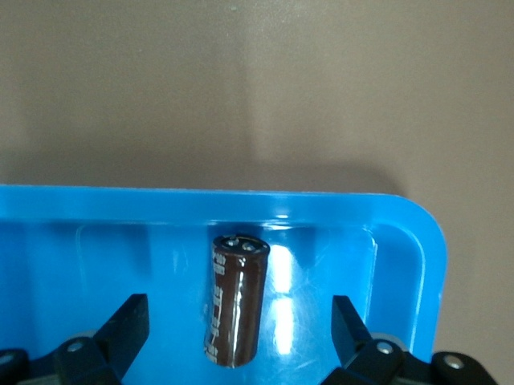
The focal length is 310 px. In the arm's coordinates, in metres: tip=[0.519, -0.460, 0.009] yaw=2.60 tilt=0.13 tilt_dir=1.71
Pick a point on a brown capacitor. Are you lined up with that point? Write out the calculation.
Brown capacitor: at (238, 322)
Where the gripper would land: (240, 313)
Offset right in the picture: about -0.001 m
Offset up in the picture: about 0.003 m
Picture right, in the arm's axes = (cos(yaw), sin(yaw)) = (cos(2.60), sin(2.60)) = (-0.857, 0.516)
Picture up, in the arm's axes = (-sin(yaw), cos(yaw)) = (-0.516, -0.857)
Move = offset right * picture right + offset up * picture up = -0.001 * (-0.857, 0.516) + 0.003 * (-0.516, -0.857) = (-0.001, -0.003) m
Target = tip + move = (0.519, -0.460) + (-0.001, -0.003) = (0.518, -0.463) m
Distance to move = sqrt((-0.001)^2 + (-0.003)^2) = 0.003 m
Lined up (within 0.02 m)? 0.003 < 0.02, so yes
